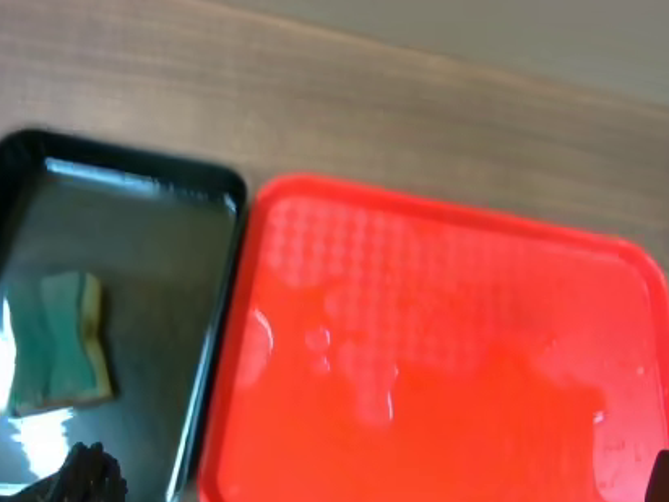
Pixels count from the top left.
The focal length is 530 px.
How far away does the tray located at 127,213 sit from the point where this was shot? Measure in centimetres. about 42.6 centimetres
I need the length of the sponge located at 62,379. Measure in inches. about 3.6 inches
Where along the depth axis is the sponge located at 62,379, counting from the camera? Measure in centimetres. about 35.2 centimetres
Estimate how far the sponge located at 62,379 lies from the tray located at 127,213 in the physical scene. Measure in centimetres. about 14.3 centimetres
